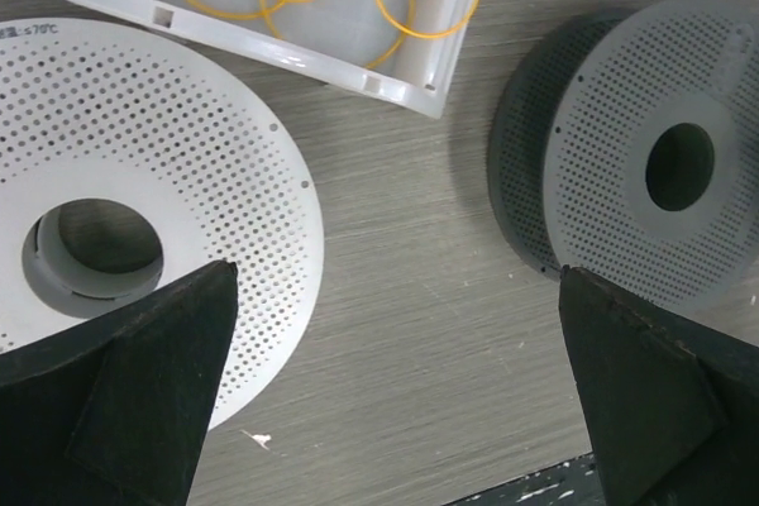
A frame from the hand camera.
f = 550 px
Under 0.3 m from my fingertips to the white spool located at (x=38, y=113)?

yes

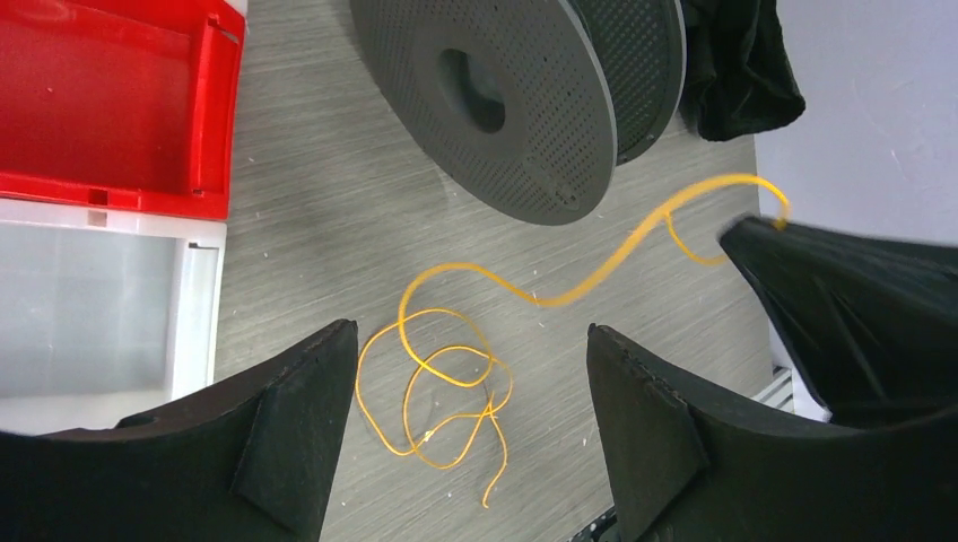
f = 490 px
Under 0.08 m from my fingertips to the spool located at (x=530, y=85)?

no

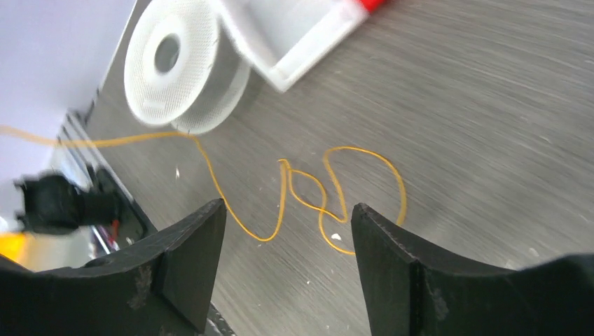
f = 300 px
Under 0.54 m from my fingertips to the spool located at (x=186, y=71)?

yes

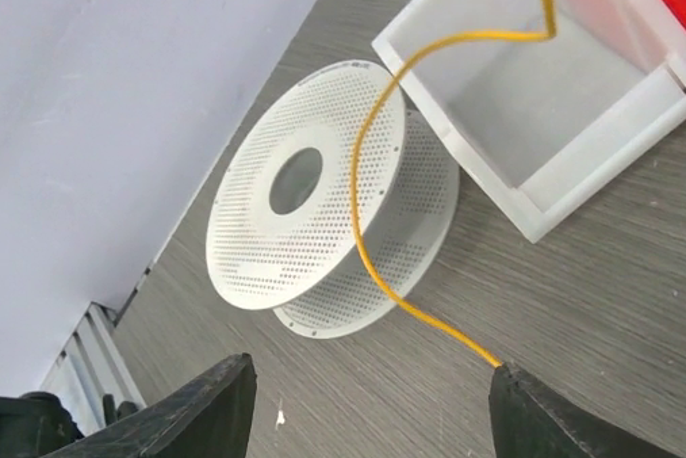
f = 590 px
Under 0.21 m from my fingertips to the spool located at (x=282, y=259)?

no

